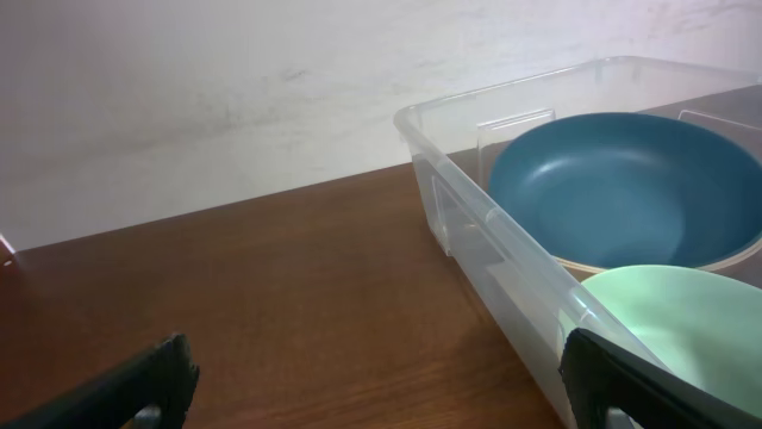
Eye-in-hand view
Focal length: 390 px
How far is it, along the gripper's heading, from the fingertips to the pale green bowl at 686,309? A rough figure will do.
That'd be 0.11 m.

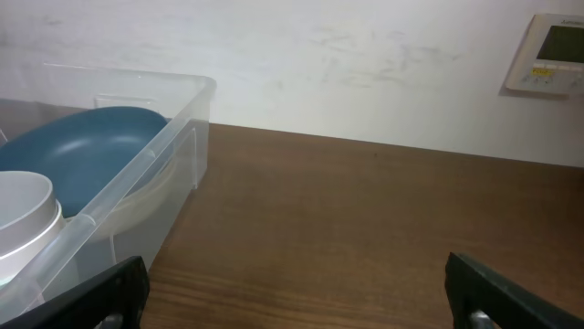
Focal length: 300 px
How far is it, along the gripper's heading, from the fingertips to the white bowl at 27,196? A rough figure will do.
That'd be 0.09 m.

